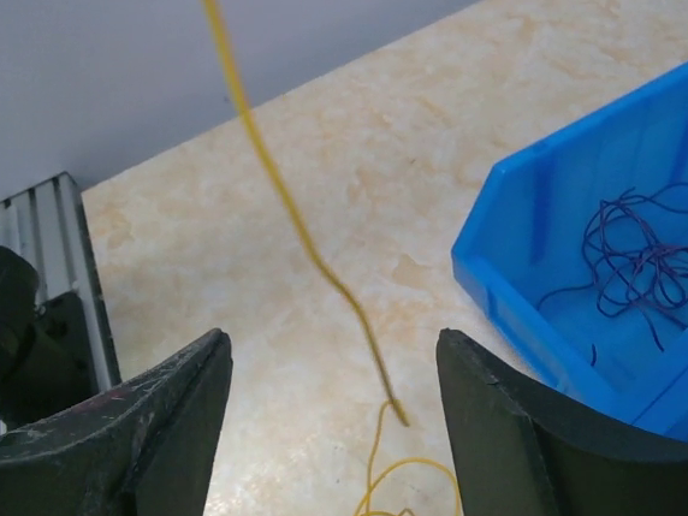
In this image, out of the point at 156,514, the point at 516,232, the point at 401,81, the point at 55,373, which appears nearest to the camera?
the point at 156,514

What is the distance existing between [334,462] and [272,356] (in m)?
0.099

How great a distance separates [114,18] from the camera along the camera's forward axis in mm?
553

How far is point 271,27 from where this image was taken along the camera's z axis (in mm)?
629

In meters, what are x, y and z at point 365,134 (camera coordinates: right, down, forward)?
(0.022, -0.130, 0.549)

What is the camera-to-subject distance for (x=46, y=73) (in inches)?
21.92

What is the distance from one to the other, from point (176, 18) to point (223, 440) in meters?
0.459

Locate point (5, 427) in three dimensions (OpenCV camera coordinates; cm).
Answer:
(-26.9, 13.5, 40.9)

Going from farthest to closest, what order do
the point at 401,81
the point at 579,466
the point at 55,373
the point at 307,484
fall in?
the point at 401,81 → the point at 55,373 → the point at 307,484 → the point at 579,466

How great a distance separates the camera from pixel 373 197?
0.485 metres

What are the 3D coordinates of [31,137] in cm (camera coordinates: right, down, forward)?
(-35.3, -13.6, 58.9)

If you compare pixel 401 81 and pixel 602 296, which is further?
pixel 401 81

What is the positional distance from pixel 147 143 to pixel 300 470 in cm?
47.4

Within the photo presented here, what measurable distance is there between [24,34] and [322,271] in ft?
1.295

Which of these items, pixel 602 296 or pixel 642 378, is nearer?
pixel 642 378

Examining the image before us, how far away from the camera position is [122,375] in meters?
0.420

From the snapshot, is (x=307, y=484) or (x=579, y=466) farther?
(x=307, y=484)

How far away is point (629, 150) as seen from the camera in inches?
13.99

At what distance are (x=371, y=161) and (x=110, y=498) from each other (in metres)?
0.468

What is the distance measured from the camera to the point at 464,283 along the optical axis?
1.181 feet

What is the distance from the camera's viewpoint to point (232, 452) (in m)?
0.356

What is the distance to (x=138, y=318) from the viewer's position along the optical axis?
17.92 inches

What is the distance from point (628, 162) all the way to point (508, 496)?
0.342 meters
